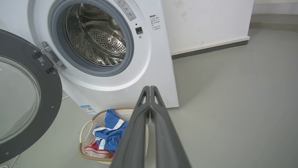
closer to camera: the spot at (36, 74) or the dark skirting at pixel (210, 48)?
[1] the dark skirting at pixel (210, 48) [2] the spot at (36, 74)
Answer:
[2] the spot at (36, 74)
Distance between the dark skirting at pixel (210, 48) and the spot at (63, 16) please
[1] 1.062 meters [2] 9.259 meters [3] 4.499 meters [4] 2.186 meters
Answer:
[1] 1.062 meters
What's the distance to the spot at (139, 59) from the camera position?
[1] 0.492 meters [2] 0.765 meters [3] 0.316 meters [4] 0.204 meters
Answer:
[1] 0.492 meters
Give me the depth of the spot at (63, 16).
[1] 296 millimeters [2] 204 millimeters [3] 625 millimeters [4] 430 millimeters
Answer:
[4] 430 millimeters
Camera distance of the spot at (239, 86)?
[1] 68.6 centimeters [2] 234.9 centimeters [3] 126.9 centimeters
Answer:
[1] 68.6 centimeters
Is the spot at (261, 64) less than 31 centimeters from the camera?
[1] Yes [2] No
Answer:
[2] No
